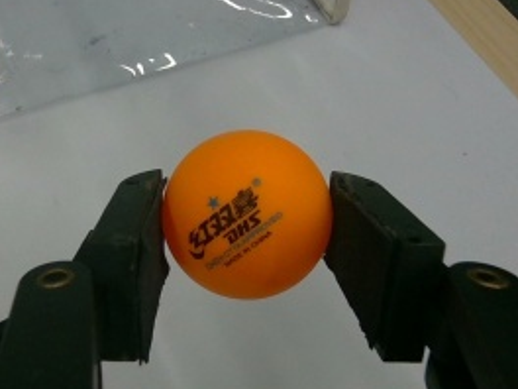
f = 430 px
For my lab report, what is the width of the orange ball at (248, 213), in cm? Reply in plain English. The orange ball at (248, 213) is roughly 3.4 centimeters across.
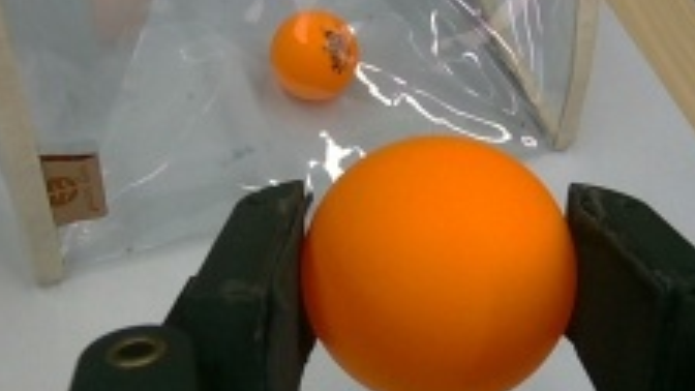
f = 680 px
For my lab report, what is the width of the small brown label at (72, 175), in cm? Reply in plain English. The small brown label at (72, 175) is roughly 1.8 centimeters across.
